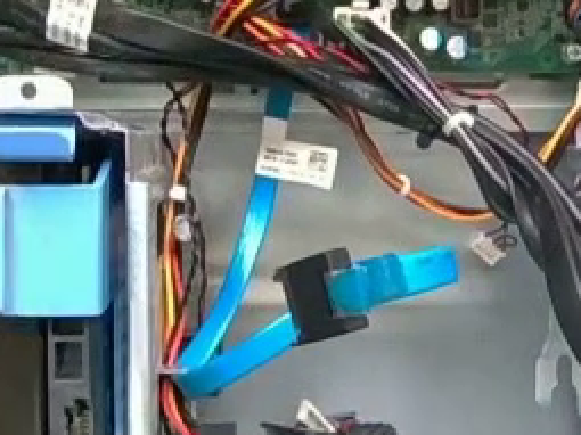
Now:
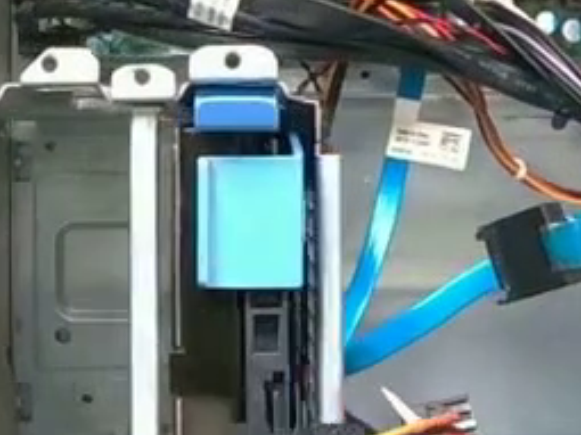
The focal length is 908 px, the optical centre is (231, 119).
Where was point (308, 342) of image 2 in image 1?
[114, 369]
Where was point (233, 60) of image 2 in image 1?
[29, 90]
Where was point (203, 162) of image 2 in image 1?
[0, 191]
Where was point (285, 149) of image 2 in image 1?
[91, 177]
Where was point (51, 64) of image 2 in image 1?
out of view
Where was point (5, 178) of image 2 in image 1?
out of view
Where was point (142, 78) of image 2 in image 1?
out of view
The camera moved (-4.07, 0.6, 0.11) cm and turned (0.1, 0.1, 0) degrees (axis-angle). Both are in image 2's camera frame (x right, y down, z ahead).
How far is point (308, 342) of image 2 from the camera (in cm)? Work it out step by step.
In image 1: (114, 369)
Lens distortion: small
Without the rotation = (114, 369) rotated by (-0.1, -0.1, 0) degrees = (112, 371)
Parallax in x = 112 - 308 = -196 px
Pixels from centre = 112 - 231 = -119 px
Depth = (focal length · move right - pixels from centre · move ahead) / parallax = (908 · (-4.07) - (-119) · 0.11) / (-196) = (-3695.56 - (-13.09)) / (-196) = -3682.47 / (-196) = 18.8 cm
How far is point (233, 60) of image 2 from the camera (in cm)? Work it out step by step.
In image 1: (29, 90)
Lens distortion: small
Without the rotation = (29, 90) rotated by (-0.1, -0.1, 0) degrees = (27, 92)
Parallax in x = 27 - 233 = -206 px
Pixels from centre = 27 - 231 = -204 px
Depth = (focal length · move right - pixels from centre · move ahead) / parallax = (908 · (-4.07) - (-204) · 0.11) / (-206) = (-3695.56 - (-22.44)) / (-206) = -3673.12 / (-206) = 17.8 cm
